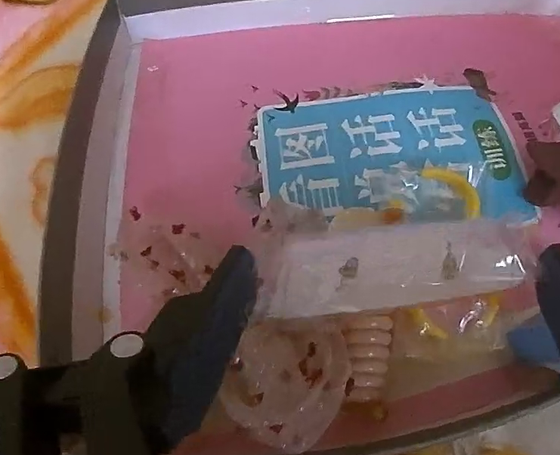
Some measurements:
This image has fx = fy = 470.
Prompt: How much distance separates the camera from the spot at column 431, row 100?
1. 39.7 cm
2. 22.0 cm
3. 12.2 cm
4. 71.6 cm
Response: 2.

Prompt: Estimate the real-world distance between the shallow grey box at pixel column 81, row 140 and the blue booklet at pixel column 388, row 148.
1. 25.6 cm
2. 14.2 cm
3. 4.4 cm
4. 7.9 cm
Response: 2.

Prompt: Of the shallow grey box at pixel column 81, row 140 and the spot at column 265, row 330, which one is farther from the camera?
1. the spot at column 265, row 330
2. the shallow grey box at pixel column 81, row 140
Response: 2.

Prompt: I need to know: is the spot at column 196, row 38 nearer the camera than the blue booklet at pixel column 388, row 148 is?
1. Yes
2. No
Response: 2.

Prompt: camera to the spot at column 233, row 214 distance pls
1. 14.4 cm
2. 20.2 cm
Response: 2.

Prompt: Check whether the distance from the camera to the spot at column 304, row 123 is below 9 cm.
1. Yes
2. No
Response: 2.

